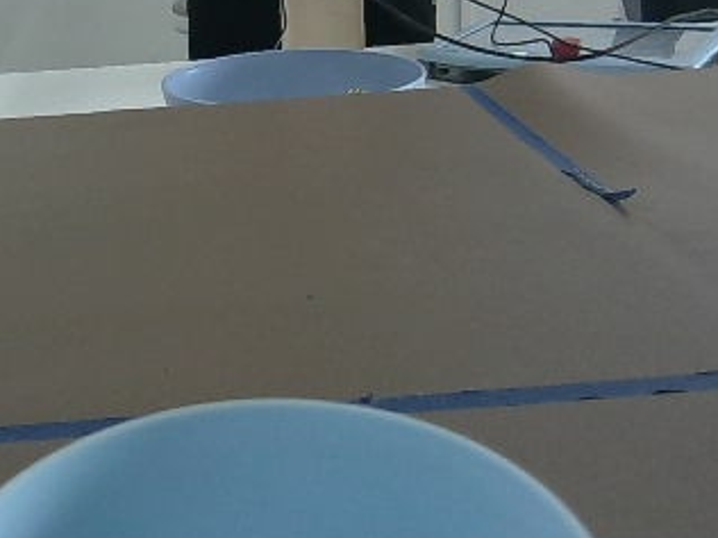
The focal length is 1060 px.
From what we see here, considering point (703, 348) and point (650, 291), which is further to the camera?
point (650, 291)

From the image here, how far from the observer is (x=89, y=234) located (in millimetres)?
465

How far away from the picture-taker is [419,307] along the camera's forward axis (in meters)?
0.392

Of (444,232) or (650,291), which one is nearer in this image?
(650,291)

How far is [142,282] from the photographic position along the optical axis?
41.6 centimetres

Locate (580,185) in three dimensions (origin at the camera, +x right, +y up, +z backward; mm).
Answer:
(103, 40, -514)

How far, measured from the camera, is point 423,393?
335 mm

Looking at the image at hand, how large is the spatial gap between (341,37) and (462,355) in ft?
3.112

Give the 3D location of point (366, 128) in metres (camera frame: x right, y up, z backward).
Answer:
(0.005, 0.082, -0.615)

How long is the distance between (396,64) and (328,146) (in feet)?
0.862

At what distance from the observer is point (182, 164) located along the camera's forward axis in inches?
22.03

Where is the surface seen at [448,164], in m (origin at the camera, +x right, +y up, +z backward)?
(0.045, 0.054, -0.548)

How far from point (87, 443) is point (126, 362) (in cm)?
15.8

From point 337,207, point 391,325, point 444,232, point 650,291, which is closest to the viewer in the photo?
point 391,325

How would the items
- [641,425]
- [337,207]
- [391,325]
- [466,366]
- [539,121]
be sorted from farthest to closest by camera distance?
[539,121] → [337,207] → [391,325] → [466,366] → [641,425]

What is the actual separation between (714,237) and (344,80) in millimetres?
452

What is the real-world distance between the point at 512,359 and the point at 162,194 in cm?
22.7

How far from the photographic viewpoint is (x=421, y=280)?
0.416m

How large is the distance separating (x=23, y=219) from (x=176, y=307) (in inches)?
5.26

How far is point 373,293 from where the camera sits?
0.403 m

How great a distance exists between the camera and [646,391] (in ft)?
1.106

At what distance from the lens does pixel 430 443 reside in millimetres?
201

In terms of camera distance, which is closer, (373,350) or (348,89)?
(373,350)
